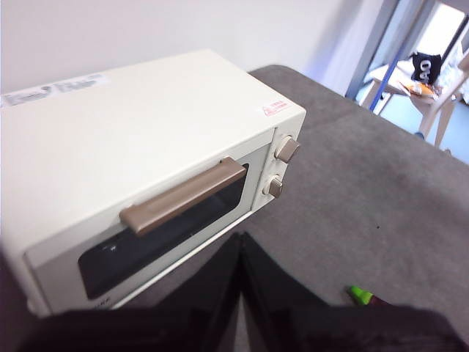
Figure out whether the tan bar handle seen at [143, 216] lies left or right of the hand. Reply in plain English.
Should be left.
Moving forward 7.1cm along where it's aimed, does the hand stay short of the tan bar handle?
Yes
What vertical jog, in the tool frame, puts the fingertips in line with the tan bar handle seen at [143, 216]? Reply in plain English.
It's 6.4cm down.
